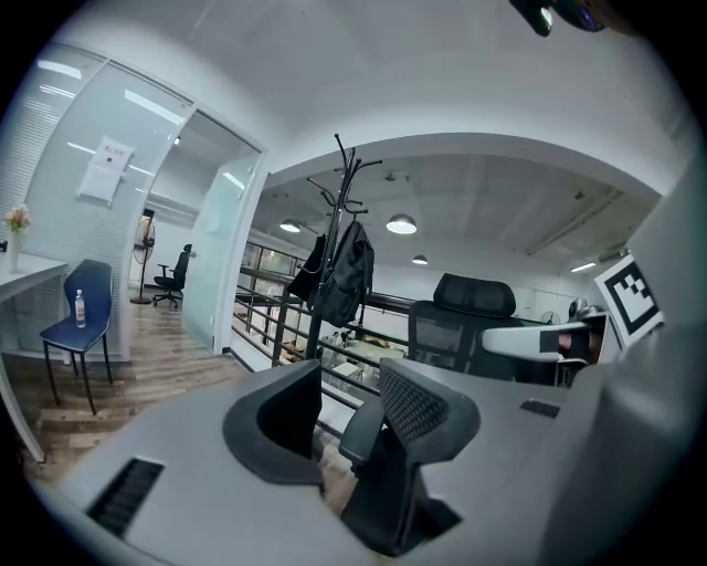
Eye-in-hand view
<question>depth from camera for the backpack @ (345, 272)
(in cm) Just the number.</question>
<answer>58.0</answer>
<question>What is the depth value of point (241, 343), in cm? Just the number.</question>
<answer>169.8</answer>
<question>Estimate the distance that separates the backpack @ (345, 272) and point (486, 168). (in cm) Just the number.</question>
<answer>330.7</answer>
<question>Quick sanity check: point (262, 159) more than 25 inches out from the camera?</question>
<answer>Yes</answer>
